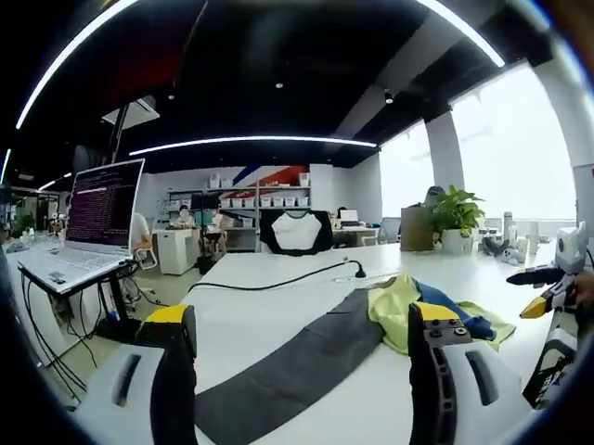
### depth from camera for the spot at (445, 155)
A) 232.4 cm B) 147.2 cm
A)

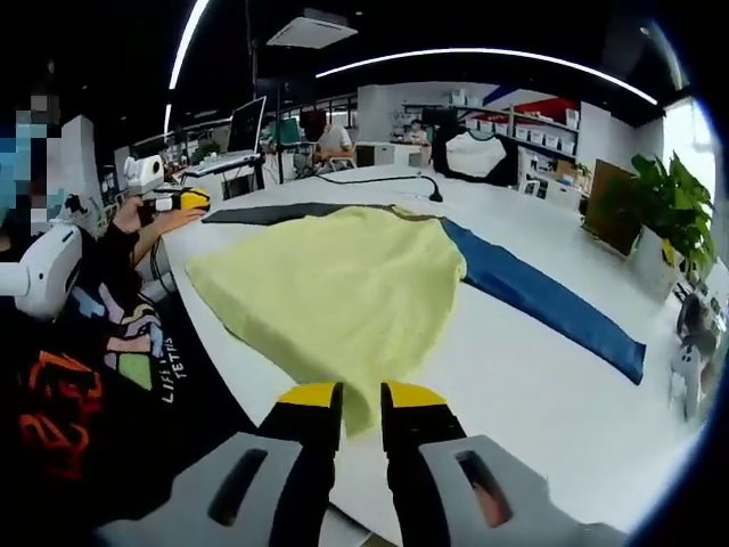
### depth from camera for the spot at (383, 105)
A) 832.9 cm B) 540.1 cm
B)

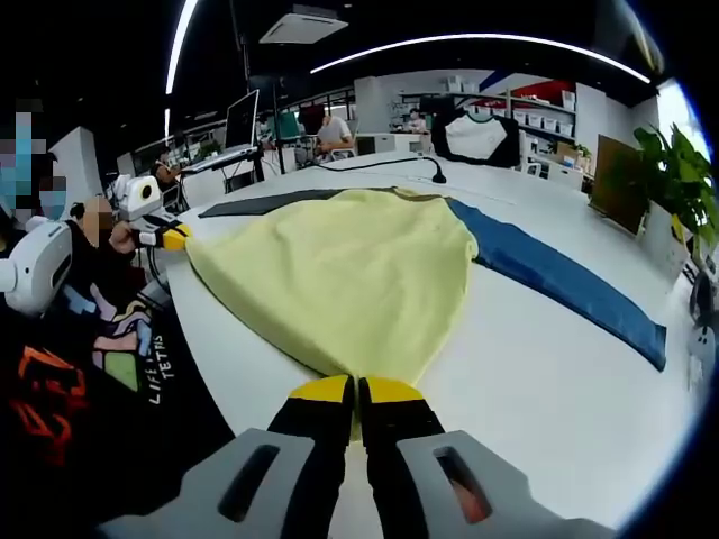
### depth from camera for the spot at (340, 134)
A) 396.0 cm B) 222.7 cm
B)

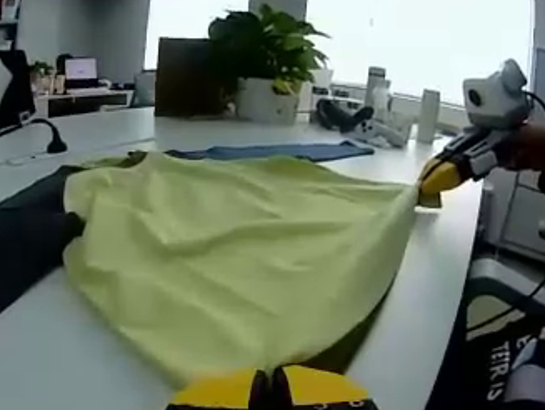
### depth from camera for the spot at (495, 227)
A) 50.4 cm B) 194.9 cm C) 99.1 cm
B)

